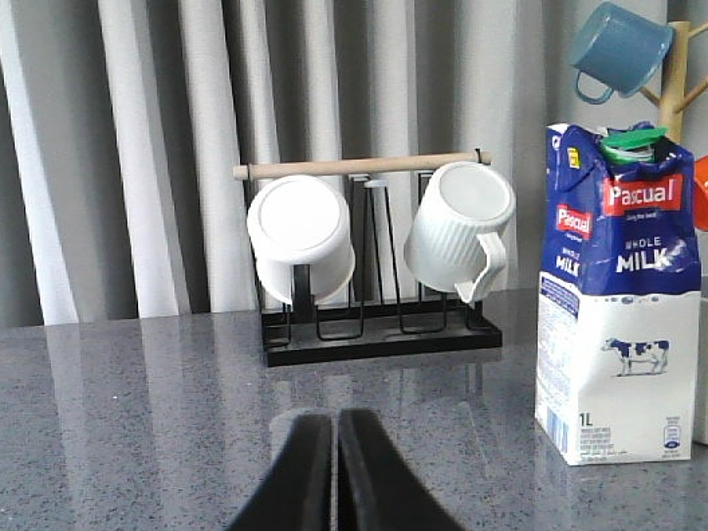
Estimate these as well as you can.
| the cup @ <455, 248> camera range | 22.3 inches |
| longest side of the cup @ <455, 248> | 4.7 inches |
